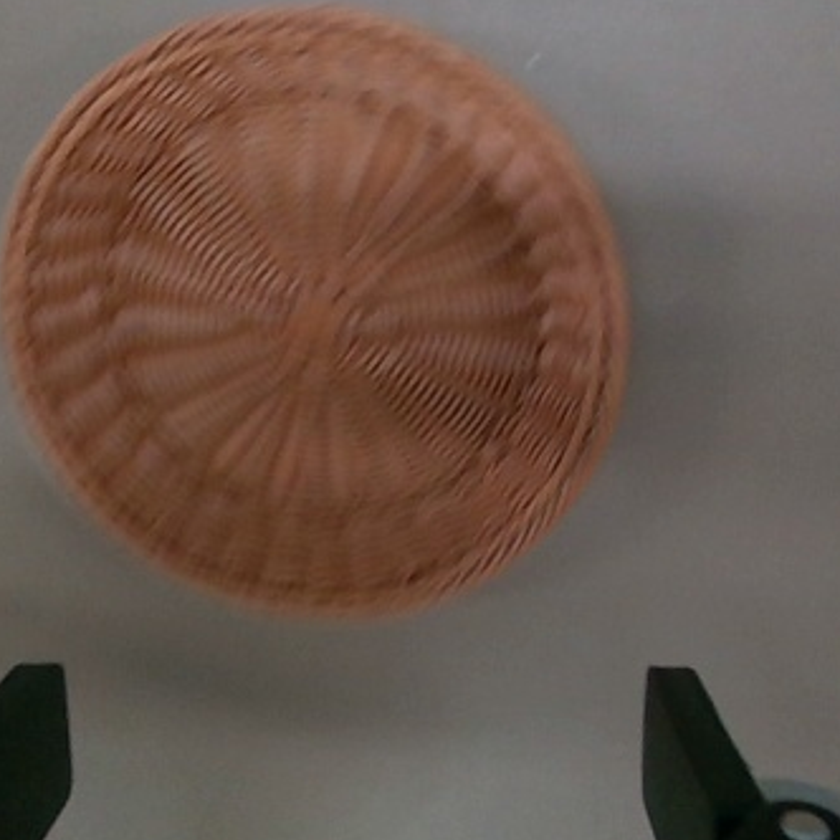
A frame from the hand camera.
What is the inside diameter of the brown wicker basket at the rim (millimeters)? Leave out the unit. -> 275
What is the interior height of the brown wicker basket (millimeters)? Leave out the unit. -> 46
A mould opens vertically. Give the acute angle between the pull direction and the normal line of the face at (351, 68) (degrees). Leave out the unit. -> 60
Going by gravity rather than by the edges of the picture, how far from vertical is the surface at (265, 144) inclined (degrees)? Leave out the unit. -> 89
